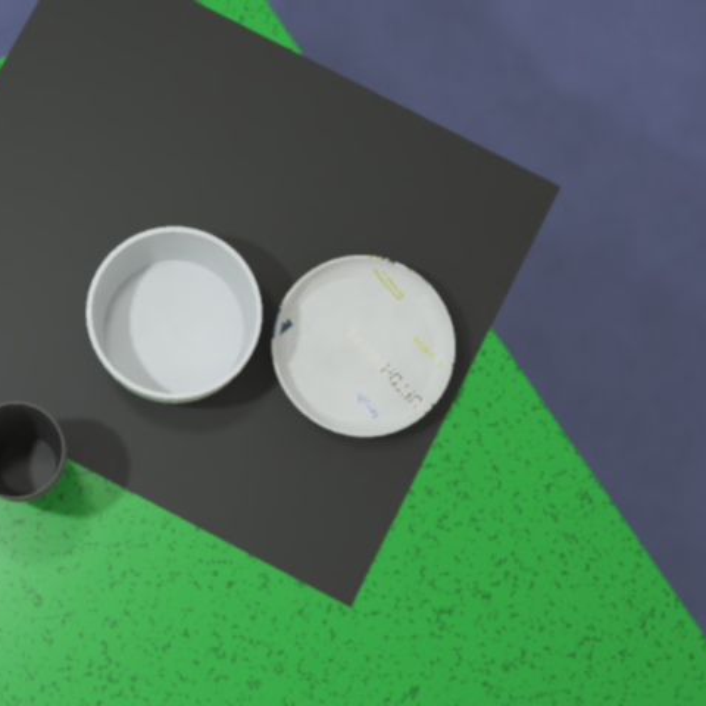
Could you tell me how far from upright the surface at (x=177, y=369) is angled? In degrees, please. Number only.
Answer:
90
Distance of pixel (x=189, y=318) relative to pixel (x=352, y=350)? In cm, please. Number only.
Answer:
12.1
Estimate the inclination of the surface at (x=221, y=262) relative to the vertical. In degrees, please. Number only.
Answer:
6
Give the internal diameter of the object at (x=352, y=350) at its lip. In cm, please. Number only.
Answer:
12.7
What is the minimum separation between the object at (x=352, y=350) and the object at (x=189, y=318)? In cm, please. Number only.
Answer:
1.3
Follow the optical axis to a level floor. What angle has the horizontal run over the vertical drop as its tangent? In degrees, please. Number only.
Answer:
12
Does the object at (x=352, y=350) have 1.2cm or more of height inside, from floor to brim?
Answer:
Yes.
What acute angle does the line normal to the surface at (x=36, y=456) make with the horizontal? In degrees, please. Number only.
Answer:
90
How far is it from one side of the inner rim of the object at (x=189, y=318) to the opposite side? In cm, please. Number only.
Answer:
11.4
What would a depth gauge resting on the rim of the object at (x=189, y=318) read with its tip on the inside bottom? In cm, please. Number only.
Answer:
6.2
